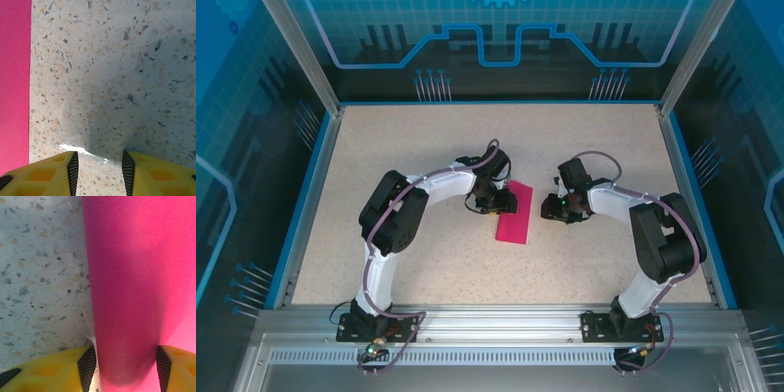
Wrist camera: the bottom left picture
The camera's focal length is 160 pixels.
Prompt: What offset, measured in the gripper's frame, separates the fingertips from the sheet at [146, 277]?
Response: right 0.012 m / up 0.042 m / forward 0.013 m

